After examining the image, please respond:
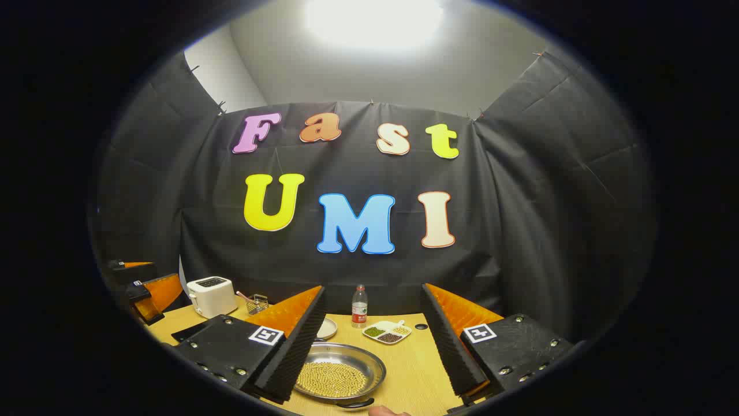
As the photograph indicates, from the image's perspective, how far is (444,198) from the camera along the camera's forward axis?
0.865m

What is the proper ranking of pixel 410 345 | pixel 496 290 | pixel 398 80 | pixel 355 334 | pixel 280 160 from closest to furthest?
pixel 410 345 → pixel 355 334 → pixel 496 290 → pixel 280 160 → pixel 398 80

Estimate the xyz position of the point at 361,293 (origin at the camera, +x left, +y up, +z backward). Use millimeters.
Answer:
(34, -357, -652)

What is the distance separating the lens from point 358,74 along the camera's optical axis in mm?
1687

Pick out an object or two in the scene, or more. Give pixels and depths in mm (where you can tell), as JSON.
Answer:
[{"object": "toaster", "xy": [211, 295]}, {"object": "bottle", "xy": [358, 306], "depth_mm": 630}, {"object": "pot", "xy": [340, 378]}]

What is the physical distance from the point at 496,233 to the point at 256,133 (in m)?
1.470

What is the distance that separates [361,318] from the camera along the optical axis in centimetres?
62.1

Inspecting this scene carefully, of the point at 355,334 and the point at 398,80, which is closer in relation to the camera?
the point at 355,334

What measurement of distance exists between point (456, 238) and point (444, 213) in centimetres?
15.0

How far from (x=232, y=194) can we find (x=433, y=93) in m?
2.544

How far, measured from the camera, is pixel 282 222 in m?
0.804

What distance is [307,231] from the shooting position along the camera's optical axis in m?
0.816

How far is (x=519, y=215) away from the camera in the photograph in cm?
63.5

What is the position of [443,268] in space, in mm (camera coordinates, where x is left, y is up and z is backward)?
(-343, -300, -790)

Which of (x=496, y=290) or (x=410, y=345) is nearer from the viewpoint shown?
(x=410, y=345)

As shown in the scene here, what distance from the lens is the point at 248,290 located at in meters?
0.723

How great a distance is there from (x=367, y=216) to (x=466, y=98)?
7.980 feet

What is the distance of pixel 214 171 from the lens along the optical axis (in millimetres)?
742
